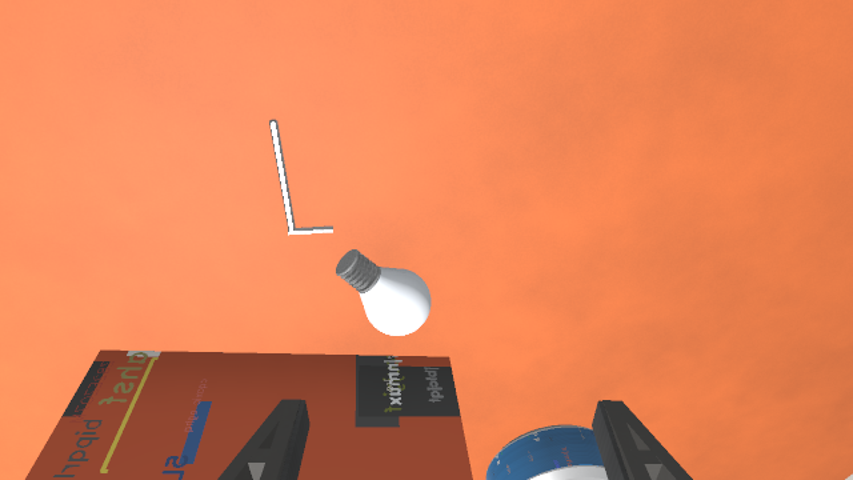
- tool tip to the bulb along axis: 94 mm.
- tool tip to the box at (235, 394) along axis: 84 mm.
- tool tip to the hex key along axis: 111 mm.
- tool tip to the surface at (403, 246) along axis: 119 mm.
